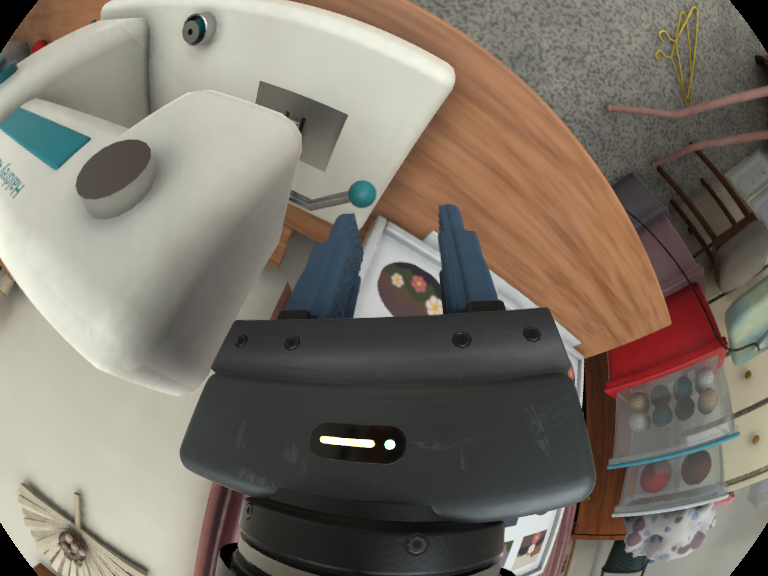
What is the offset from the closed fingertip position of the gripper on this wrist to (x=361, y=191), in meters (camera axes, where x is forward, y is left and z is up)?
(0.002, 0.022, 0.024)

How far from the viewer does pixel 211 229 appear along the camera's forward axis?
0.235 ft

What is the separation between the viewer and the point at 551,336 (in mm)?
56

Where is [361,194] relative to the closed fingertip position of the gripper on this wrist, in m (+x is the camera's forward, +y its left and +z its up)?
(0.003, 0.022, 0.022)

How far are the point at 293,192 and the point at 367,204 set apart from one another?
56 mm

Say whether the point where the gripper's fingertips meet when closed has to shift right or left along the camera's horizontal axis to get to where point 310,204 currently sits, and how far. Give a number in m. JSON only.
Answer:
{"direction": "left", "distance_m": 0.058}

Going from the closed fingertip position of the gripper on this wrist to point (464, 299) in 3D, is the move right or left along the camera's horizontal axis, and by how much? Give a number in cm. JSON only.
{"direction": "right", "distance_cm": 1.7}

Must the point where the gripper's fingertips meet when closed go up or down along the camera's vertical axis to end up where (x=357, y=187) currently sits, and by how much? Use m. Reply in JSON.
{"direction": "up", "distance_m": 0.027}

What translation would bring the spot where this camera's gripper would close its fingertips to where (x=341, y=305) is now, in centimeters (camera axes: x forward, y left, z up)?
(-3.7, 2.6, -4.0)

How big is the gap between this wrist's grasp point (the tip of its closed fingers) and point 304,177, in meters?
0.132

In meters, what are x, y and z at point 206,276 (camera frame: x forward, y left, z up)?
(0.075, 0.058, 0.004)

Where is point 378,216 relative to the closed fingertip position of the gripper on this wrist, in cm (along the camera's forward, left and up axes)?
(16.6, 1.5, 5.3)

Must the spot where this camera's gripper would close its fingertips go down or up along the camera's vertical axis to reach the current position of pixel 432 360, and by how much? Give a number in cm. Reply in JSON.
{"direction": "down", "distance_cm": 4.9}

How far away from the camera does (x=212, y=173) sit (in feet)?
0.237

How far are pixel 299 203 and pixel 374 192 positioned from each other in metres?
0.054

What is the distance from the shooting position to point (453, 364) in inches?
2.23

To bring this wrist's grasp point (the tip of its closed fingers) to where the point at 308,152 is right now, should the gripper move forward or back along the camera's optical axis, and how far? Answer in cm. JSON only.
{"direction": "forward", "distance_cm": 5.4}

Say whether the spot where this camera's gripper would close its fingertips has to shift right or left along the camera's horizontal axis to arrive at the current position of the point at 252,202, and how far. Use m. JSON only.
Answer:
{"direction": "left", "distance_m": 0.058}

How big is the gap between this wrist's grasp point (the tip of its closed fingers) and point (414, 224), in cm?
18.1
